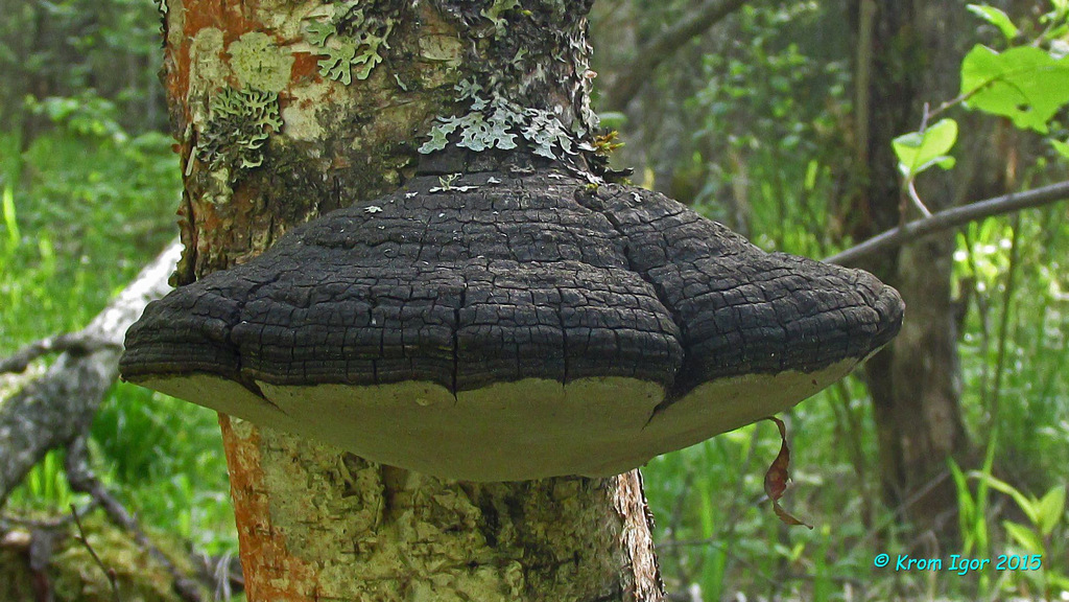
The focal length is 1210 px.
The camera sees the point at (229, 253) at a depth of 0.408 m.
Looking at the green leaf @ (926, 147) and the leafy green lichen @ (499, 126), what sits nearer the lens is the leafy green lichen.
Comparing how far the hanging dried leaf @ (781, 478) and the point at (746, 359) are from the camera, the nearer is the point at (746, 359).
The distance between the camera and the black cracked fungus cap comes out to 0.299 m.
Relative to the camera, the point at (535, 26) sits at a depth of 0.404 m.
